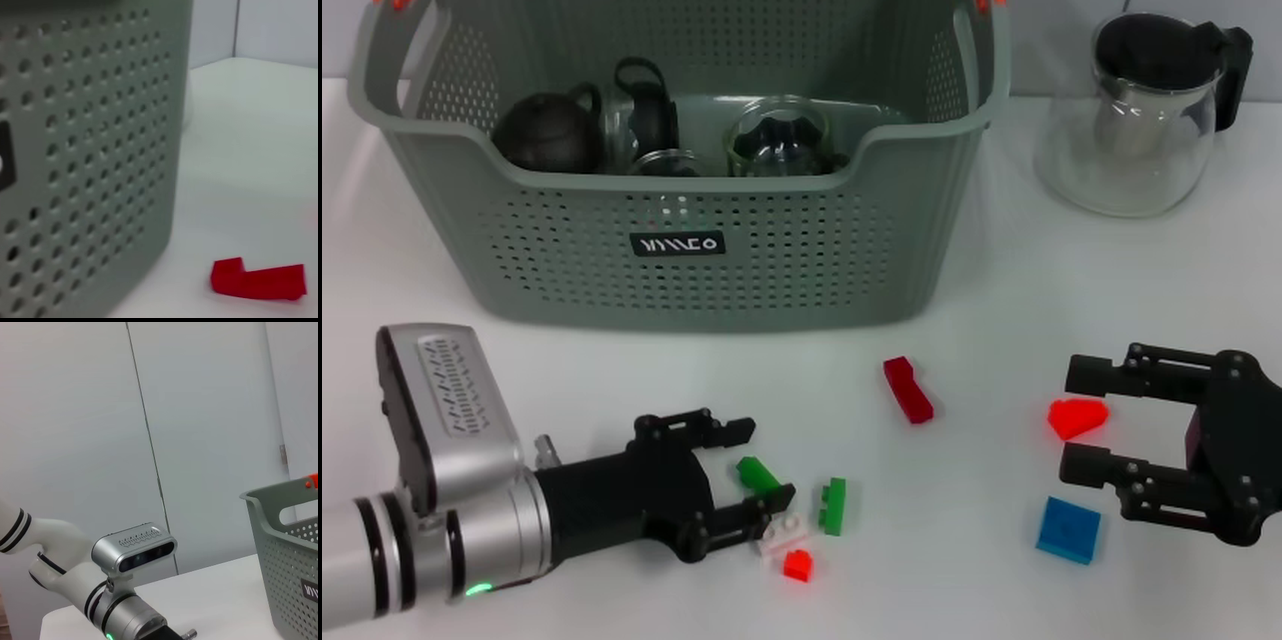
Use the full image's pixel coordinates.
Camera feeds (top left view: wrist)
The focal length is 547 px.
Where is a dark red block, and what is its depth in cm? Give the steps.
Position in the image: (258, 280)
Edges: (210, 273), (305, 285)
Span in pixels = √((305 - 210)² + (285 - 273)²) = 96 px
Real span ≈ 4.9 cm
Depth = focal length × real span / span in pixels = 547 × 4.9 / 96 = 27.9 cm
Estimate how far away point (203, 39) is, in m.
0.777
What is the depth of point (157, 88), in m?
0.250
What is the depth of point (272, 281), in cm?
28.2
